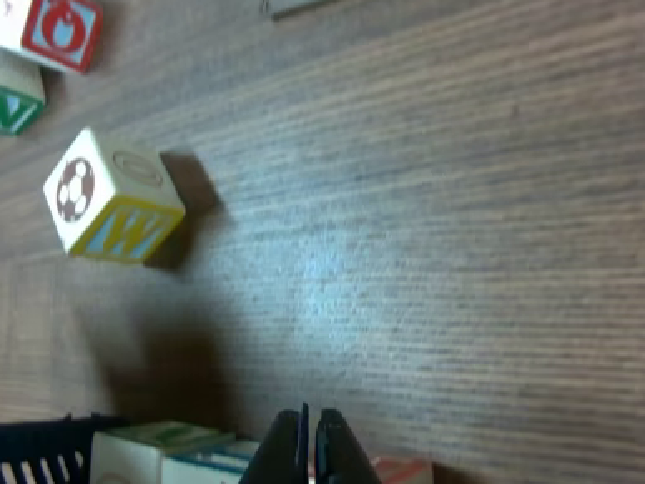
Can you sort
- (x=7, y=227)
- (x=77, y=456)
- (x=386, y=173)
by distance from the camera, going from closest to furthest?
(x=386, y=173), (x=77, y=456), (x=7, y=227)

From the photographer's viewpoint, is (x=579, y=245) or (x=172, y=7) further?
(x=172, y=7)

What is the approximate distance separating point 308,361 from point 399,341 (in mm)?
28

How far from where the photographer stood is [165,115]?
19.6 cm

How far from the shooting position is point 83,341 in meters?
0.206

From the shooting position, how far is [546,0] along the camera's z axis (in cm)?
12.6

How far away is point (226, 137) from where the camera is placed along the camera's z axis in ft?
0.582

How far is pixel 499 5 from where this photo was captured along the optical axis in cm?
13.2

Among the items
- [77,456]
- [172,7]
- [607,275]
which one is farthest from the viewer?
[172,7]

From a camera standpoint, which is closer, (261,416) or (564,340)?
(564,340)

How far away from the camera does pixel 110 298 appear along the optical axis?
20.0cm

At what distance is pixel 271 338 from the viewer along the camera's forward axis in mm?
157

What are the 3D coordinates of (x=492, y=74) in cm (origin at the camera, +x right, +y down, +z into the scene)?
(4.1, -4.1, 13.1)

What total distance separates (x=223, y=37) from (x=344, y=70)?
5.5 centimetres

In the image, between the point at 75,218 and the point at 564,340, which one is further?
the point at 75,218

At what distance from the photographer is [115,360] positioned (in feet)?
0.637

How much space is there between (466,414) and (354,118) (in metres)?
0.082

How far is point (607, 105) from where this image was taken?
4.56 inches

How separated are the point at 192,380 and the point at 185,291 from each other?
2.9cm

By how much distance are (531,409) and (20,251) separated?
22.2 centimetres

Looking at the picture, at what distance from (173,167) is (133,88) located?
4.4 cm

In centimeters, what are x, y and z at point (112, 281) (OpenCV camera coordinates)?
(-7.9, 1.5, 20.1)

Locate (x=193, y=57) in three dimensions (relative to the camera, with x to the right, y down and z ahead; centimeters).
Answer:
(-4.6, -6.6, 19.2)
